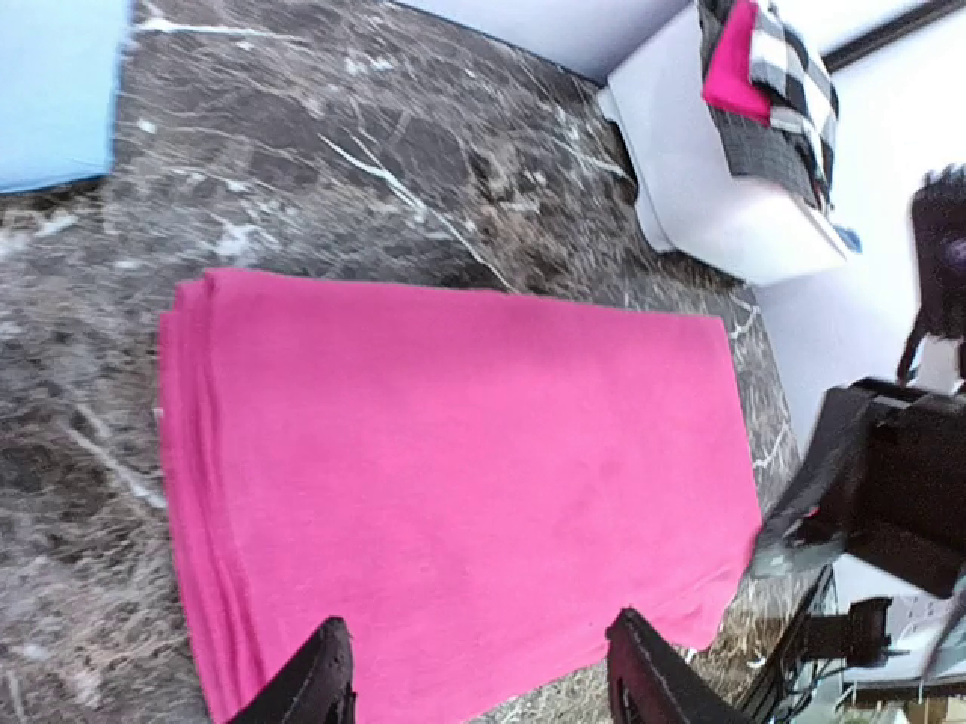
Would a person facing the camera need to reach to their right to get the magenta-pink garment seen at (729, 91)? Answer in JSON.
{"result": "no"}
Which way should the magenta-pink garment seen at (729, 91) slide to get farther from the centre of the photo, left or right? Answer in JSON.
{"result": "right"}
